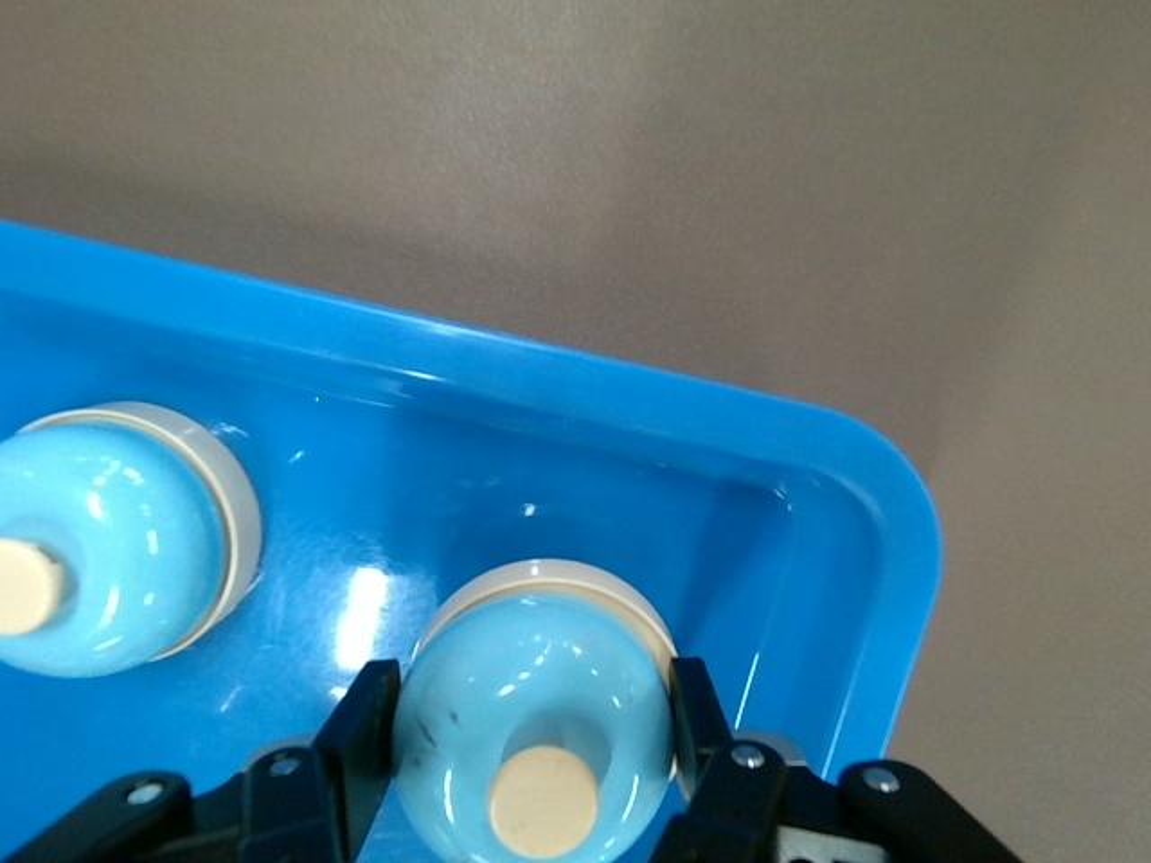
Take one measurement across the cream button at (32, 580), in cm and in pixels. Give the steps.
Physical span ≈ 1.7 cm
Endpoints: (32, 545), (32, 630)
Apparent span = 630 − 545 = 85 px
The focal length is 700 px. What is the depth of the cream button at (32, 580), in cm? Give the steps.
Distance from the camera = focal length × physical span ÷ apparent span = 700 × 1.7 ÷ 85 = 14.0 cm
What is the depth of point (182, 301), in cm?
14.4
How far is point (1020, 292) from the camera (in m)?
0.18
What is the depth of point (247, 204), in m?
0.17
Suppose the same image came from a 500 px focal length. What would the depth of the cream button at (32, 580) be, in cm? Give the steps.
Distance from the camera = focal length × physical span ÷ apparent span = 500 × 1.7 ÷ 85 = 10.0 cm
